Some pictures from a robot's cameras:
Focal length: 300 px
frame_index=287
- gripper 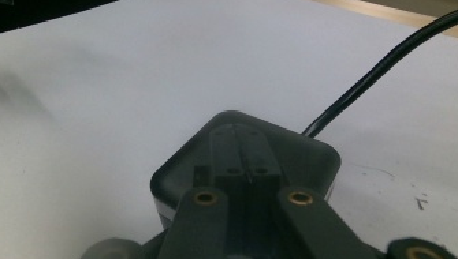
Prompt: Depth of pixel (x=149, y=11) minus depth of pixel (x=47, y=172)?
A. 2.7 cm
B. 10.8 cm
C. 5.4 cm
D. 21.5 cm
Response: D.

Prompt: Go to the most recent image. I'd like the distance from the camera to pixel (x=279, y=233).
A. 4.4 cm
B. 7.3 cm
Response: B.

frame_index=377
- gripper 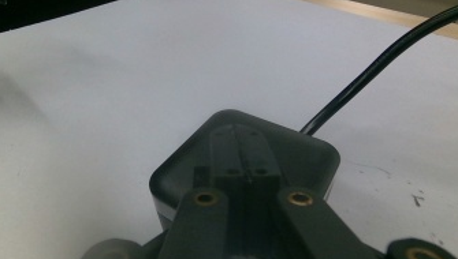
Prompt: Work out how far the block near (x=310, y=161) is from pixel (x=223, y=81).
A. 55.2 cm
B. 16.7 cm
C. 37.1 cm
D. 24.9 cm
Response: B.

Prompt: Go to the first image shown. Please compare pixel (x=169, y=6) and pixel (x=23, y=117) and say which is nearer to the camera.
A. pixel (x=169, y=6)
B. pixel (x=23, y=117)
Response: B.

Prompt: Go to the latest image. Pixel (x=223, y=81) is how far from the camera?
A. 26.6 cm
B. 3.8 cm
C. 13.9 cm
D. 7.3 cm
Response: A.

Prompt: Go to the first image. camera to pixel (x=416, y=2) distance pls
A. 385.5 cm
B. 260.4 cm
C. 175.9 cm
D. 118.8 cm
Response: D.

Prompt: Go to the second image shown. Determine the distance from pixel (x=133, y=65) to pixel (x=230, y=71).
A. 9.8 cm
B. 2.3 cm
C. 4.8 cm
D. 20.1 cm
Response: A.

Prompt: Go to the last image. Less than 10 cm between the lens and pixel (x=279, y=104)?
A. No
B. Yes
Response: A.

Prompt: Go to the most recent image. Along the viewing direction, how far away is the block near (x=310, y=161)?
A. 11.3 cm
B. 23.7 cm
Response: A.

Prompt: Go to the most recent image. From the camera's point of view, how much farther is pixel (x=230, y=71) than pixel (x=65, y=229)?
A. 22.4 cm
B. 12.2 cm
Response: B.

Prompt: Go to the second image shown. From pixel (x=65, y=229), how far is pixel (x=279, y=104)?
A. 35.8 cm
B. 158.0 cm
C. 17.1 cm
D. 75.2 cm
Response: C.

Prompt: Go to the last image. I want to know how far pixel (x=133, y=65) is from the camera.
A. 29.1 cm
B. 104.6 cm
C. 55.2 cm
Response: A.

